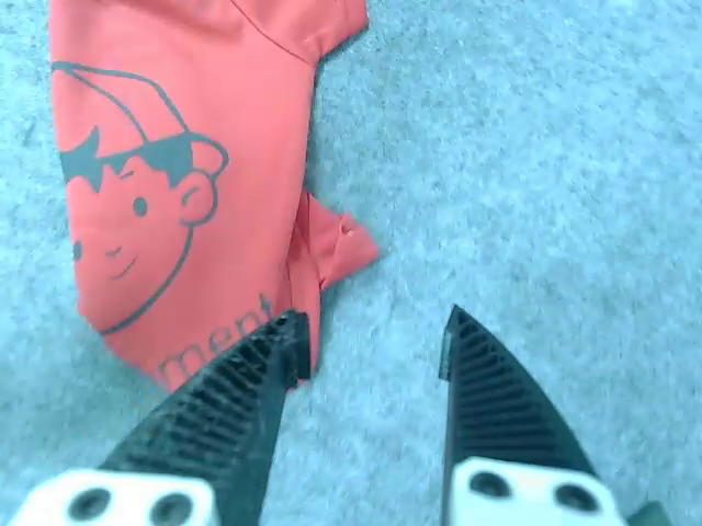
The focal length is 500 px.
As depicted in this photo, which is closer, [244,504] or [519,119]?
[244,504]

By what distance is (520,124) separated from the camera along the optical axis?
27.9 centimetres

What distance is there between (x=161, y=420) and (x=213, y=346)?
17.1cm

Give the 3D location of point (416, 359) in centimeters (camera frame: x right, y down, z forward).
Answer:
(4.0, 5.8, 27.7)

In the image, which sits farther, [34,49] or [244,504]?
[34,49]

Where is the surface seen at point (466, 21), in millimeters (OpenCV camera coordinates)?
(68, -131, 278)

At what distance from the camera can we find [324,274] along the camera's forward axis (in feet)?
0.866

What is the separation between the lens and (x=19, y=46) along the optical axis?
275 millimetres

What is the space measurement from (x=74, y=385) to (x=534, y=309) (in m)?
0.258

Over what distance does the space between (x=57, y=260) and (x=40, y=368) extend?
0.198ft

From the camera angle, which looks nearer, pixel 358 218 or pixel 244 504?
pixel 244 504

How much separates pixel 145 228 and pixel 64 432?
124mm

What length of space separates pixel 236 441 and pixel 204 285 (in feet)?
0.584

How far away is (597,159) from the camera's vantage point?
0.917 ft

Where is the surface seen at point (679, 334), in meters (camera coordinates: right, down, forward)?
(0.188, 0.044, 0.281)

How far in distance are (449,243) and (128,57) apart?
0.645ft

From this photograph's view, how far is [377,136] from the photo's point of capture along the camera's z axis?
27.8 centimetres

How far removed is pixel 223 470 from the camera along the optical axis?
0.082 m

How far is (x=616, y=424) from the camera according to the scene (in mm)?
281

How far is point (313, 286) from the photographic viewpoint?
0.858 ft

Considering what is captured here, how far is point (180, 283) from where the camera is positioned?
0.839 ft
